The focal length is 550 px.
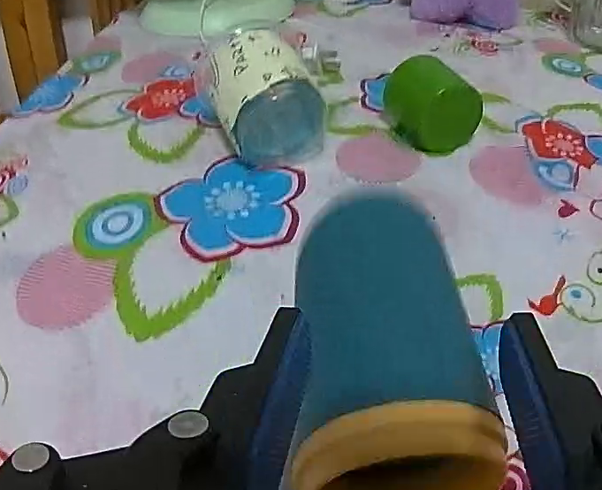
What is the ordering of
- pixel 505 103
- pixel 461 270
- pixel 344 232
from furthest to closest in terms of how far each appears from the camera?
pixel 505 103 > pixel 461 270 > pixel 344 232

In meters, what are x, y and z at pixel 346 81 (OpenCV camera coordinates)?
(0.035, -0.130, 0.421)

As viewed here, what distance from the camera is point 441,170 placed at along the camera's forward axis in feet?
1.058

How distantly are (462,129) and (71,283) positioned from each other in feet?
0.826

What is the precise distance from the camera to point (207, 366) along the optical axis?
0.223 metres

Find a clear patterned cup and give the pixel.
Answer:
[265,95]

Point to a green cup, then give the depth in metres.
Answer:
(433, 104), 0.313 metres

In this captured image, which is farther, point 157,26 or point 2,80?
point 2,80

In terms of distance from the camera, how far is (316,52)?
42.4cm

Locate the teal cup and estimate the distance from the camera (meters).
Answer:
(389, 343), 0.136 meters

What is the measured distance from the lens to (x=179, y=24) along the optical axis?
509 mm

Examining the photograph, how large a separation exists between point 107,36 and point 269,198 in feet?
1.100

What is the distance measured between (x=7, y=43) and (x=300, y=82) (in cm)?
61.3

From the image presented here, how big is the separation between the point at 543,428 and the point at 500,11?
54.2 centimetres

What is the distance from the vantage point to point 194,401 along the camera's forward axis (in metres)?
0.210

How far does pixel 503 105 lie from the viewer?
38.7 centimetres

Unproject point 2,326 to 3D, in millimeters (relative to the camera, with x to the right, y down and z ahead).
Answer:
(-148, 43, 236)

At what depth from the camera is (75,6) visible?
657 mm

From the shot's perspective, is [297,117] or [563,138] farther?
[563,138]

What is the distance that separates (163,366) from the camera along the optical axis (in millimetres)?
223
